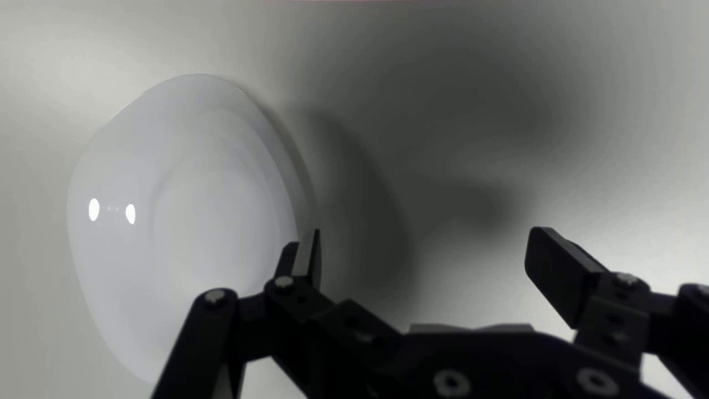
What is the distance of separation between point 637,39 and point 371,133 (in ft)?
0.504

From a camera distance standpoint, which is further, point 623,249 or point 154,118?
point 154,118

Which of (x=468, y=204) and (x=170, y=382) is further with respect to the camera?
(x=468, y=204)

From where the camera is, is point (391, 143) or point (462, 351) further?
point (391, 143)

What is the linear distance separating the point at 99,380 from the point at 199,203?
192mm

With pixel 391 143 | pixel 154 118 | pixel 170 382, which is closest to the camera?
pixel 170 382

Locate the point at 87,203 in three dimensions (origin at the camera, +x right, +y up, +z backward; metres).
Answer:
(-0.206, -0.002, -0.315)

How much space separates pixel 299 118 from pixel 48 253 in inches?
11.04

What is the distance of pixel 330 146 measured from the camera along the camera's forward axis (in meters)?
0.277

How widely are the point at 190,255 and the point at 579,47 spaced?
0.973 feet

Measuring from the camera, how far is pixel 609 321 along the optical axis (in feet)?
0.312

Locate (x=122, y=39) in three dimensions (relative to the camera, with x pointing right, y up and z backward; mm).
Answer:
(-192, 135, -338)

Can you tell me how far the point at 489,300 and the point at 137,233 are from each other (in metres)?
0.272

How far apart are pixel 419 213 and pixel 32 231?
0.365 metres

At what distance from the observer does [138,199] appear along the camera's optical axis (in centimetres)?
32.2

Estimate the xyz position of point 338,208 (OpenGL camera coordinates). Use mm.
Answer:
(-10, -5, -276)

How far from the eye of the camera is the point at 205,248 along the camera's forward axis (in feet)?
1.024

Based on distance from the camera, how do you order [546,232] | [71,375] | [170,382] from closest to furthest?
1. [170,382]
2. [546,232]
3. [71,375]

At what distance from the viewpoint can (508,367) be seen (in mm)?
89

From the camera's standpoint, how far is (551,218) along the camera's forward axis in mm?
231

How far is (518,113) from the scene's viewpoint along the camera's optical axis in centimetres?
23.5

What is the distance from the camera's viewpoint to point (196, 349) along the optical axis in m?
0.089

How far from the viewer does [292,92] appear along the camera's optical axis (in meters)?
0.286
